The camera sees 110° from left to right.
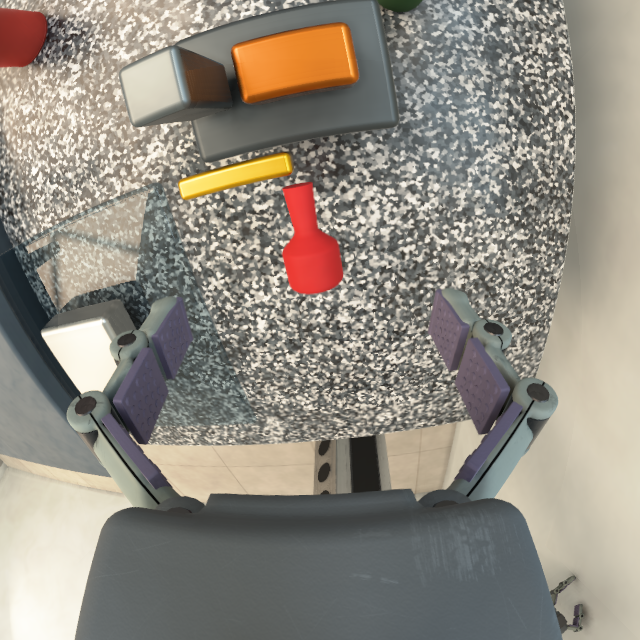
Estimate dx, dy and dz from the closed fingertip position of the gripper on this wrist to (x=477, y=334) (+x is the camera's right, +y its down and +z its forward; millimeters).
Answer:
(59, 8, -33)

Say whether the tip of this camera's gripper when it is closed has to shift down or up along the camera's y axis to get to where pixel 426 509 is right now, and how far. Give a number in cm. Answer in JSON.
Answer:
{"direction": "down", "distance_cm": 3.5}

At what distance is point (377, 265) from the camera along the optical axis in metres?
0.33

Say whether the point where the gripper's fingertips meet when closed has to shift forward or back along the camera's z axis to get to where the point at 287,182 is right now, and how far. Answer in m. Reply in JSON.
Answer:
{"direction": "forward", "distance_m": 0.142}

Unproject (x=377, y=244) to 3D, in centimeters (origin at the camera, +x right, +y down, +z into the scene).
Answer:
(5.6, -7.3, 31.5)

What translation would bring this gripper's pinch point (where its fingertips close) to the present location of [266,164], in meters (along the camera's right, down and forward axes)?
(-0.021, -0.070, 0.004)

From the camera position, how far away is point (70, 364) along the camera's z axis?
33.6 centimetres

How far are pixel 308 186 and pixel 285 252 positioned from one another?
36 millimetres

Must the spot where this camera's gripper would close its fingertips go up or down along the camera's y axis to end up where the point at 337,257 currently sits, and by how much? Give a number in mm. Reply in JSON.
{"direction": "up", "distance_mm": 29}

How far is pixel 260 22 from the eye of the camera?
138 millimetres

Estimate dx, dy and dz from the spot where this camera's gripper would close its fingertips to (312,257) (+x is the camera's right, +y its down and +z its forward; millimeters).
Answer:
(1, -27, 19)

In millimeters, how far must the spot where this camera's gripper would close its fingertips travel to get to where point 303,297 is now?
212

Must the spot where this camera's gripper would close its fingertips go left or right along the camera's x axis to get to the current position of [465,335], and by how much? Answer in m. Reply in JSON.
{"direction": "right", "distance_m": 0.058}

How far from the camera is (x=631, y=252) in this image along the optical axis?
357 millimetres

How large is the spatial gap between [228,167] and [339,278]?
8.0 cm

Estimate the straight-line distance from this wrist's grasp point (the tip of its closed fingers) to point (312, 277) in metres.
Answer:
0.03

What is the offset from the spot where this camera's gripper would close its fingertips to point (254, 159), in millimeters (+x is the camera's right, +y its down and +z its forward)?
(-27, -73, 4)

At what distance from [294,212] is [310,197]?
1.1cm

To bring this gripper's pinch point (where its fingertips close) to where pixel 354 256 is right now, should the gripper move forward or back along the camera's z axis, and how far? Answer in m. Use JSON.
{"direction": "forward", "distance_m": 0.183}

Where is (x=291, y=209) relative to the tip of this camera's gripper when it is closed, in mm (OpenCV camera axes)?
(-9, -51, 16)
